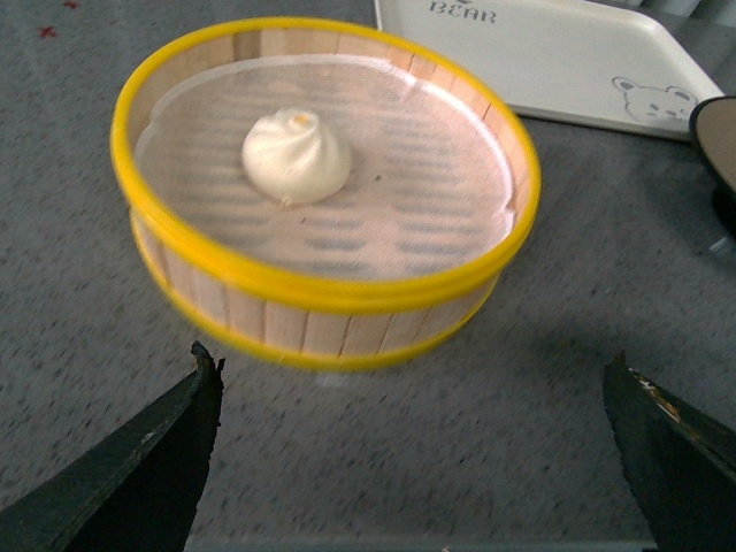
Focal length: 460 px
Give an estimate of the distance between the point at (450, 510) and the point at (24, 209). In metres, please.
0.263 m
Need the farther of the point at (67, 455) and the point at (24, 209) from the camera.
the point at (24, 209)
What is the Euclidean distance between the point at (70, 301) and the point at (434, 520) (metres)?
0.195 m
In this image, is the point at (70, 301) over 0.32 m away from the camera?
no
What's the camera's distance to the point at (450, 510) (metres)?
0.197 m
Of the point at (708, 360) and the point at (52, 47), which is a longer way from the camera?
the point at (52, 47)
